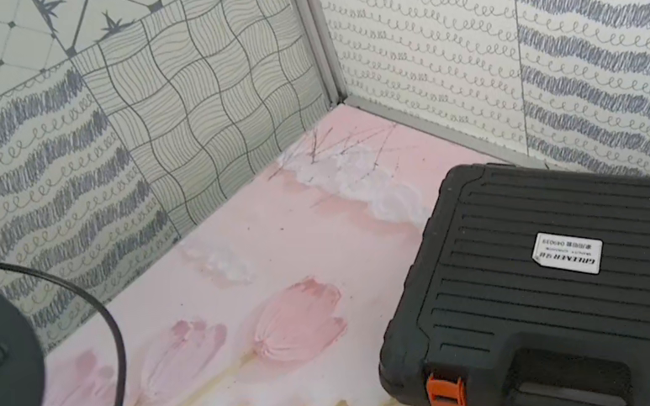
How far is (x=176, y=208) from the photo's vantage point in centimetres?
93.4

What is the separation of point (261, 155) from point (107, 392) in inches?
15.92

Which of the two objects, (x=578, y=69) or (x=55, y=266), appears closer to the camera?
(x=578, y=69)

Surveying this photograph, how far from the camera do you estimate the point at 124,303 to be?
2.725 feet

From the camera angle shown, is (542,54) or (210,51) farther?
(210,51)

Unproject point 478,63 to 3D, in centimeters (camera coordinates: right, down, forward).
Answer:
(21.3, -18.2, 75.4)

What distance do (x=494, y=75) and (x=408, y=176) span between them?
0.188 m

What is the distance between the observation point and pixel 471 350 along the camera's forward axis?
522 mm

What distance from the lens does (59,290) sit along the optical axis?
2.814 feet

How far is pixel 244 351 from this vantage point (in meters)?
0.714

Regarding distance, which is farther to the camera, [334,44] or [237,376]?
[334,44]

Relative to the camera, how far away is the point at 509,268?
56.6 centimetres

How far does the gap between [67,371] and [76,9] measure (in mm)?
392

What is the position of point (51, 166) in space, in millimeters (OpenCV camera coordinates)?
(-308, -45, 797)

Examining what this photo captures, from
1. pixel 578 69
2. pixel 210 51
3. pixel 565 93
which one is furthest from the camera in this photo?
pixel 210 51

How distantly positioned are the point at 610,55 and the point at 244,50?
21.93 inches

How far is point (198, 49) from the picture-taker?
0.872 metres

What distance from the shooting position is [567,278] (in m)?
0.534

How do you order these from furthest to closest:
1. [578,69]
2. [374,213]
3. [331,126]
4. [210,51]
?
[331,126]
[210,51]
[374,213]
[578,69]

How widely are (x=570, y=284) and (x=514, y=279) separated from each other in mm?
57

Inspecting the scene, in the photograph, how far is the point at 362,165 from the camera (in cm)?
87.5

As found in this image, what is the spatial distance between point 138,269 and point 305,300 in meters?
0.301

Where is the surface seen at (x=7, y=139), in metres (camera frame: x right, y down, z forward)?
(-0.336, -0.071, 0.758)
